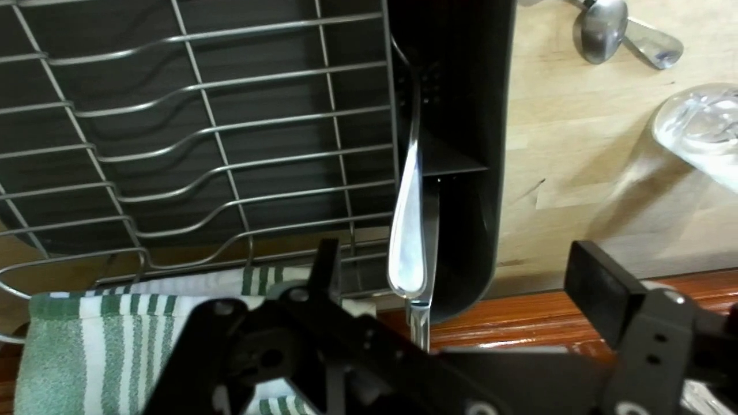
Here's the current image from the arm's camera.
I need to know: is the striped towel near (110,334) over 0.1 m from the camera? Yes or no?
Yes
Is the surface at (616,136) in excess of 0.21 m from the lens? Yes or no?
Yes
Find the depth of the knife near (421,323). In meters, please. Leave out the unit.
0.262
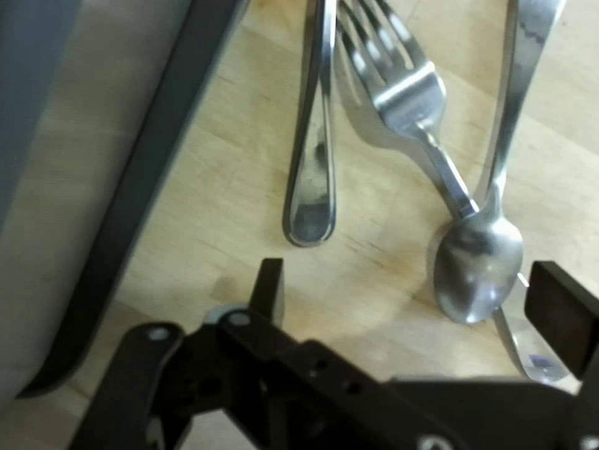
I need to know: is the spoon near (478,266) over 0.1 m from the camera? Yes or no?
Yes
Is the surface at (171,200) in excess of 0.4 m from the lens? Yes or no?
No
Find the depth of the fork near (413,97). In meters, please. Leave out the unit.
0.185
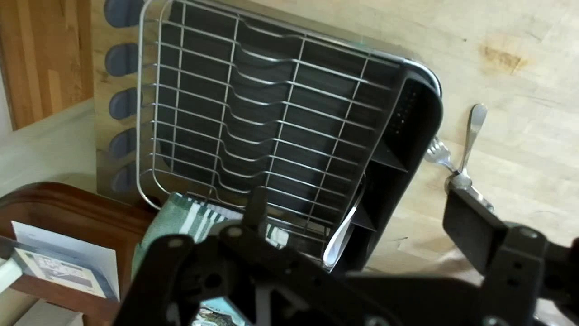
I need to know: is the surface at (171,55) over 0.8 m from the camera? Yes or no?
No
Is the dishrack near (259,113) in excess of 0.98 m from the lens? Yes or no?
No
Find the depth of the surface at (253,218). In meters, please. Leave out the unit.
0.127
